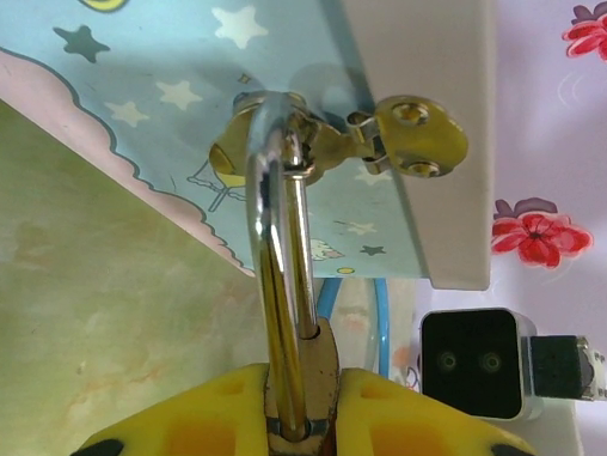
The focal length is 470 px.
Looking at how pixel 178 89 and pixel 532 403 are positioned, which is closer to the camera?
pixel 178 89

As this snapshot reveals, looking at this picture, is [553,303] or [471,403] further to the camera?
[553,303]

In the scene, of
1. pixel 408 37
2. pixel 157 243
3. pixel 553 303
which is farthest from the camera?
pixel 553 303

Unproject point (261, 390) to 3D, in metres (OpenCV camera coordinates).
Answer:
(-0.007, 0.028, 0.080)

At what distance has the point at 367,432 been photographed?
68mm

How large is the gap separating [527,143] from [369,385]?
0.617m

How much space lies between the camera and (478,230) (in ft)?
0.323

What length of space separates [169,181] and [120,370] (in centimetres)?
5.3

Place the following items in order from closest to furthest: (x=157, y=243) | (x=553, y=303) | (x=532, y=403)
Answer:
1. (x=157, y=243)
2. (x=532, y=403)
3. (x=553, y=303)

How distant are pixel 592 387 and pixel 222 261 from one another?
0.480ft

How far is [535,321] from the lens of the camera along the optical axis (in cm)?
58.2

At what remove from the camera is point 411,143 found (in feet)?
0.234

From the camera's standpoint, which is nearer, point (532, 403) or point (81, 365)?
point (81, 365)

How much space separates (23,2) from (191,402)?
2.48 inches

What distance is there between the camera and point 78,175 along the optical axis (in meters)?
0.104

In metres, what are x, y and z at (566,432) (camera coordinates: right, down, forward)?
(0.098, 0.076, 0.176)

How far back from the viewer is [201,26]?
0.060 m

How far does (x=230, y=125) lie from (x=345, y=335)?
25.3cm

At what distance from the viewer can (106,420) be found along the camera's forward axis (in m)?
0.116

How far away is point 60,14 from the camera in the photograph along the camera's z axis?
6.2cm

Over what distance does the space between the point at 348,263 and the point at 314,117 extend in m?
0.071

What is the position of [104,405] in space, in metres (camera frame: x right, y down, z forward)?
(-0.049, 0.044, 0.116)

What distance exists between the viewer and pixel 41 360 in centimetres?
9.8
